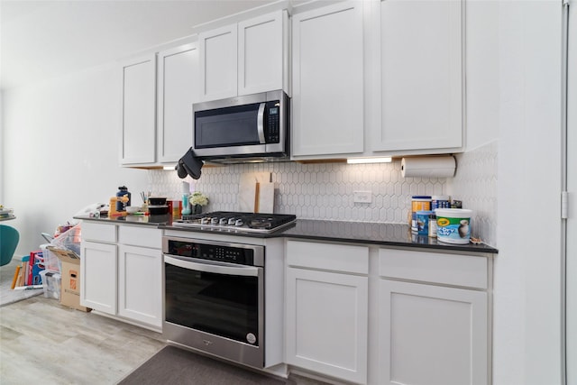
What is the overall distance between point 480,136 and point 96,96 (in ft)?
13.9

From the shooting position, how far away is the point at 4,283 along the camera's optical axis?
119 inches

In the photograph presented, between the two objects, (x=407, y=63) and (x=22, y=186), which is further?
(x=22, y=186)

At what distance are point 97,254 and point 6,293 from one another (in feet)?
5.64

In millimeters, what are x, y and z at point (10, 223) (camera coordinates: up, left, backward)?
(-523, 4745, -4047)

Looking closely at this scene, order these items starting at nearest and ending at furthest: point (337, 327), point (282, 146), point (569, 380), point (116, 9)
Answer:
point (569, 380) < point (337, 327) < point (282, 146) < point (116, 9)

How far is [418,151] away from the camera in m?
1.50

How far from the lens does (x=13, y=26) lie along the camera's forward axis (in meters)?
2.43

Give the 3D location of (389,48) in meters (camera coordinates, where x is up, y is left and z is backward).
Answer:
(0.93, -0.65, -1.53)

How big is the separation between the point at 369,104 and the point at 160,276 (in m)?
2.01

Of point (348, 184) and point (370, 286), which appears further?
point (348, 184)

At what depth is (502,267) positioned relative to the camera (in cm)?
105

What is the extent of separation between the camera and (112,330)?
2043 millimetres

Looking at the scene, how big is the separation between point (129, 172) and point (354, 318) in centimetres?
303

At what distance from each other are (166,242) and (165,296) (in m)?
0.40

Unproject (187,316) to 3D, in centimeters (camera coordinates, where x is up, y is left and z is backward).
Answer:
(-89, 72, -170)

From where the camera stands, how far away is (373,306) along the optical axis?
1.32m

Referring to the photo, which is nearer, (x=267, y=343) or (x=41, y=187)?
(x=267, y=343)

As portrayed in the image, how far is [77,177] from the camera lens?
3359 millimetres

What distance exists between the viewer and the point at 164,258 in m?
1.77

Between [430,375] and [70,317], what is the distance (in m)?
2.97

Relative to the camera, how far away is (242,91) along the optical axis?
1.86 meters

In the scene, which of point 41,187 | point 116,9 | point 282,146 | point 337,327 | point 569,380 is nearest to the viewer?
point 569,380
